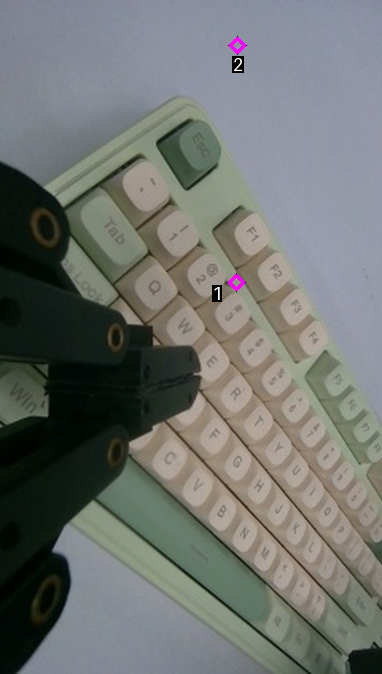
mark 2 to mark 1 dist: 0.135m
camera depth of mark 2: 0.180m
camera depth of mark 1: 0.147m
